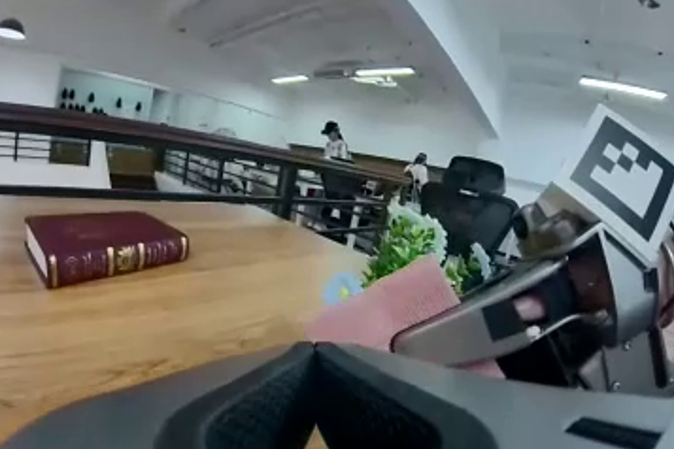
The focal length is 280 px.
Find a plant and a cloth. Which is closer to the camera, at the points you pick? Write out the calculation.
Plant: at (414, 242), depth ≈ 23.6 cm
Cloth: at (386, 310), depth ≈ 16.3 cm
Compare the depths: 16.3 < 23.6
Answer: cloth
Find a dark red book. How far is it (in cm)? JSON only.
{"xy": [102, 246], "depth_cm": 33.1}
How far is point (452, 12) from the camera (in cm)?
205.7
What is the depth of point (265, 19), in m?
4.190
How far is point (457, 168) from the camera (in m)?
1.376
